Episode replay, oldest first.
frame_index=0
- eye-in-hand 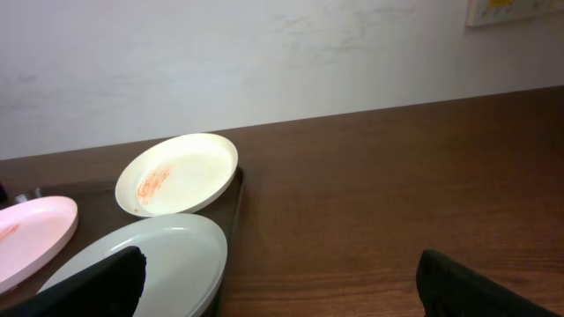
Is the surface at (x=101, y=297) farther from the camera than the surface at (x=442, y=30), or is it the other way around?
The surface at (x=442, y=30).

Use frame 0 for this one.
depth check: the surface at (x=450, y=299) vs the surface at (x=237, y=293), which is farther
The surface at (x=237, y=293).

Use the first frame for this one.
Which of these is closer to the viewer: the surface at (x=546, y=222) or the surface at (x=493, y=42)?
The surface at (x=546, y=222).

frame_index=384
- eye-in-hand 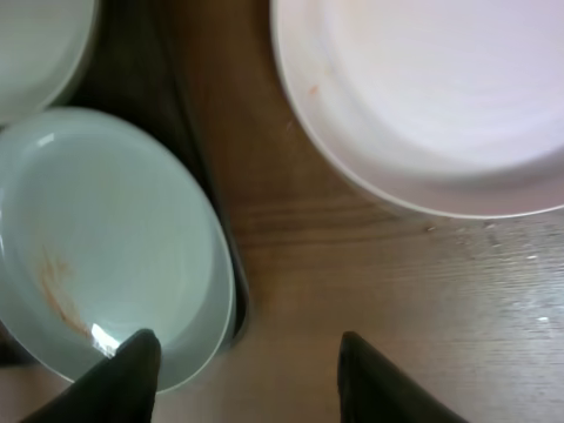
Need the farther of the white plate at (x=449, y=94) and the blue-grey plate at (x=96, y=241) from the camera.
The blue-grey plate.

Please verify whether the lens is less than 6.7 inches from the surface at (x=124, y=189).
No.

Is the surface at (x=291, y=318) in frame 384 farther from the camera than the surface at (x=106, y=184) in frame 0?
No.

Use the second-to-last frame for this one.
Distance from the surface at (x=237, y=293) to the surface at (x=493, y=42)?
24 inches.

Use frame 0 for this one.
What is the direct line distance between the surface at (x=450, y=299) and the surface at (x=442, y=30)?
22 inches.

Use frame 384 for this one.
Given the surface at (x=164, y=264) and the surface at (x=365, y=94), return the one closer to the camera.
The surface at (x=365, y=94).

